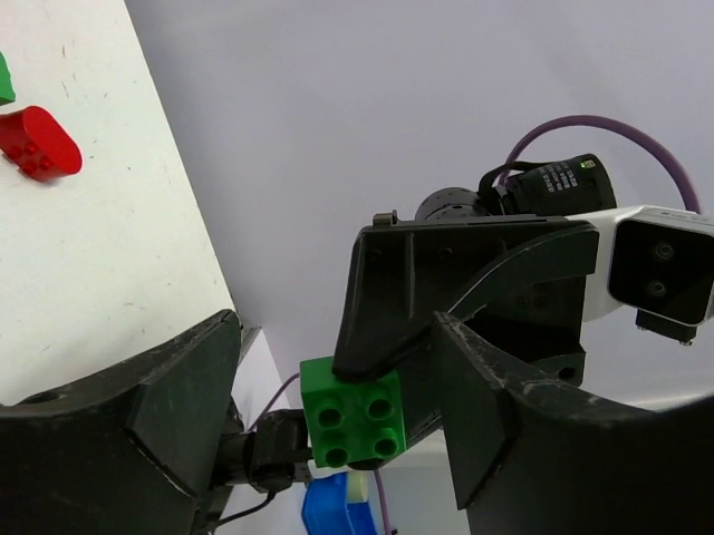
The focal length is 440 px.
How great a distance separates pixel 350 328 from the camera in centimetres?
15.4

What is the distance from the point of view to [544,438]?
0.06 meters

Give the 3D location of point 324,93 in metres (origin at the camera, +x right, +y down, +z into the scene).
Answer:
(-0.037, -0.269, 0.657)

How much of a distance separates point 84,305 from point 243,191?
35.7 centimetres

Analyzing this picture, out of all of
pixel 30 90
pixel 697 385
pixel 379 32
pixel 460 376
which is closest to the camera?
pixel 460 376

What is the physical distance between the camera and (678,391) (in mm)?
763

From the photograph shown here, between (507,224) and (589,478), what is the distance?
0.462 feet

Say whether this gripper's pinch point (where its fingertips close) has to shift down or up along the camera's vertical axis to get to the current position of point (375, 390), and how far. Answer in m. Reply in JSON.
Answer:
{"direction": "down", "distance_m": 0.021}

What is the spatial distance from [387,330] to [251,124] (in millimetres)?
609

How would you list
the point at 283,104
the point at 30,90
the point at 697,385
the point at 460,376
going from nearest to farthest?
the point at 460,376, the point at 30,90, the point at 283,104, the point at 697,385

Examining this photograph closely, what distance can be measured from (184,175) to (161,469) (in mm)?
628

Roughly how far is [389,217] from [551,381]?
130mm

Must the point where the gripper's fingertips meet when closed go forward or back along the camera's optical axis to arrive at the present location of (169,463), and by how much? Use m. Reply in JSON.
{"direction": "back", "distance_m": 0.057}

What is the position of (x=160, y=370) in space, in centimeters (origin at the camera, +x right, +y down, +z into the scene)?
(-3.9, 2.1, 9.1)

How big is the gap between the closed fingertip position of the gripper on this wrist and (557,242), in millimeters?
95

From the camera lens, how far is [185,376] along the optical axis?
0.10 m

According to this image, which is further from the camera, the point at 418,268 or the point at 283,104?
the point at 283,104

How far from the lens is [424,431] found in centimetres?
16.6

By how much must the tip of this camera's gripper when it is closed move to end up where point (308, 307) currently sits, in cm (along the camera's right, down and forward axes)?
(-6.7, 4.7, 64.6)

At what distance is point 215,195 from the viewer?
2.386ft

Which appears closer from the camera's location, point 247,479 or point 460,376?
point 460,376

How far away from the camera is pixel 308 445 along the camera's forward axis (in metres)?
0.52

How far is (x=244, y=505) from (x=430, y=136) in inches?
24.36

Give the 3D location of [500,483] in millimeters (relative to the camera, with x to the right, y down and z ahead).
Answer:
(27, 38, 77)

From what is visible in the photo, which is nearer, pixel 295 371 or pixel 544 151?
pixel 544 151

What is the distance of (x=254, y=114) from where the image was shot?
676 mm

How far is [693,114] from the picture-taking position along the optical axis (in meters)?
0.61
